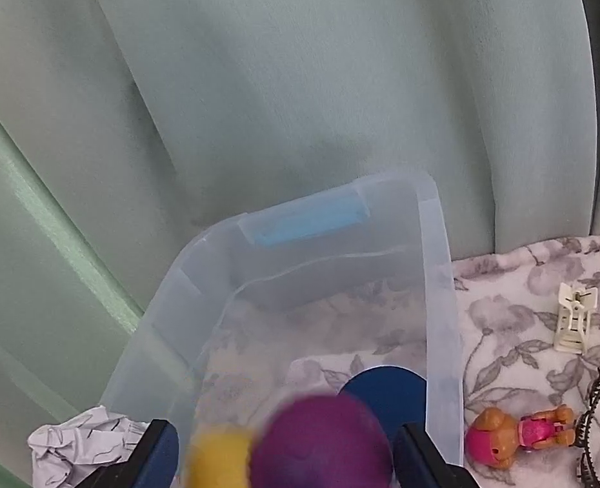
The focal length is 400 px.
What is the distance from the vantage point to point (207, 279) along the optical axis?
12.82 inches

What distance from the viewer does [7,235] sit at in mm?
286

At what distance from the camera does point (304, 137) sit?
11.74 inches

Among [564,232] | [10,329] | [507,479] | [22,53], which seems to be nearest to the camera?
[507,479]

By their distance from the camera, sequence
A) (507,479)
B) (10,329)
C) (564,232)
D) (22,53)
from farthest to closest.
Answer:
1. (564,232)
2. (10,329)
3. (22,53)
4. (507,479)

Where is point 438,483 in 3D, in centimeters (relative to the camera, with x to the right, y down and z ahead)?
(3.3, 5.3, 7.4)

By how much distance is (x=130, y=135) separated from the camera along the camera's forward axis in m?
0.320

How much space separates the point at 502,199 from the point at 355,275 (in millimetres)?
149

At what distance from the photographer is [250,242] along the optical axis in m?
0.325

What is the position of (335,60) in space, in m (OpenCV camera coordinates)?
(0.026, -0.133, 0.263)

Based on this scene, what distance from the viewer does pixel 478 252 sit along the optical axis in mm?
374

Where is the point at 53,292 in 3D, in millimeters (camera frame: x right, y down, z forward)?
(-233, 36, 322)

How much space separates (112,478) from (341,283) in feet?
0.901

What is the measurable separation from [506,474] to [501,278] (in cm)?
19.6

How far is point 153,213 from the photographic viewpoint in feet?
1.172

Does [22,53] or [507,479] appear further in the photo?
[22,53]

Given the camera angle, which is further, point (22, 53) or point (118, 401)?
point (22, 53)

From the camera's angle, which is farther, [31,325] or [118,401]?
[31,325]

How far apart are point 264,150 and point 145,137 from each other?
4.40 inches

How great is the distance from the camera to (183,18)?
0.771ft

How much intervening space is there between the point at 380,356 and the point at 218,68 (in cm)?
28.2

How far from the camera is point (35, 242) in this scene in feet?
1.004

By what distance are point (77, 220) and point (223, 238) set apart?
0.151 m
